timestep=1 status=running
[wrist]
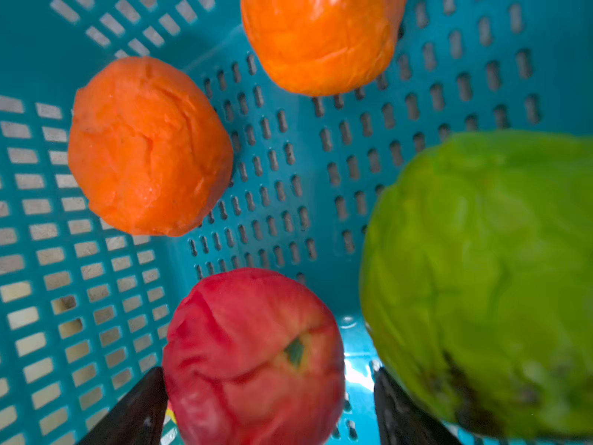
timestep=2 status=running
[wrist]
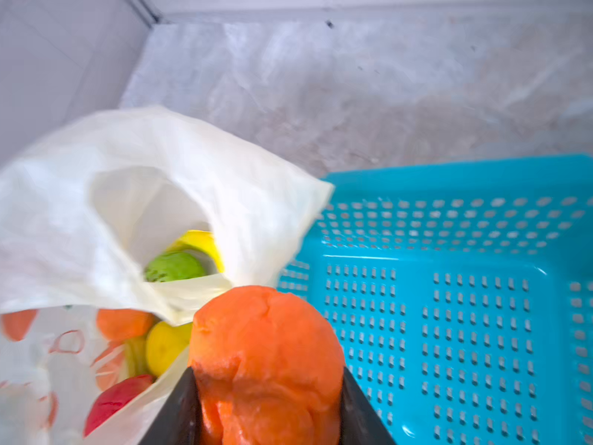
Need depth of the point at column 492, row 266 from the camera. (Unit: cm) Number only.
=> 23.2
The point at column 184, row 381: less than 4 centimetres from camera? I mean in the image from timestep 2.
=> No.
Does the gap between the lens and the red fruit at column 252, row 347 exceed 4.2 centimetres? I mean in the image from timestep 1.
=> Yes.
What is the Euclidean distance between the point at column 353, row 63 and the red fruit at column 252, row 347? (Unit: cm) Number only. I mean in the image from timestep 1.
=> 8.7
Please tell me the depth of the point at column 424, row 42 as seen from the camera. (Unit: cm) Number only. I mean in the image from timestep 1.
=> 10.6
